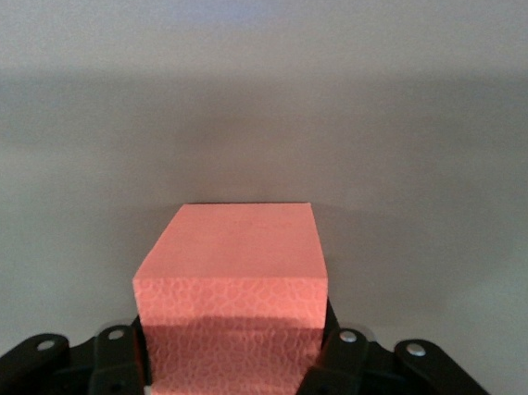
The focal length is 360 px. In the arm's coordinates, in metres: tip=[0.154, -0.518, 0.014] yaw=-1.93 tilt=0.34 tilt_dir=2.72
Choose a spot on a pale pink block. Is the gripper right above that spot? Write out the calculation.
Pale pink block: at (230, 284)
Where the gripper would land: (245, 280)
Gap right in the image ≈ 0.002 m
Gap up in the image ≈ 0.050 m
Image right, in the arm's axes = (cos(yaw), sin(yaw)) = (cos(-1.93), sin(-1.93)) = (-0.352, -0.936)
Image up, in the arm's axes = (-sin(yaw), cos(yaw)) = (0.936, -0.352)
Move = gap right * image right + gap up * image up = 0.002 * (-0.352, -0.936) + 0.050 * (0.936, -0.352) = (0.046, -0.019) m
Target = tip + move = (0.154, -0.518) + (0.046, -0.019) = (0.200, -0.537) m
Distance to move = sqrt(0.046^2 + (-0.019)^2) = 0.050 m
Lined up (within 0.02 m)? 0.050 >= 0.02, so no
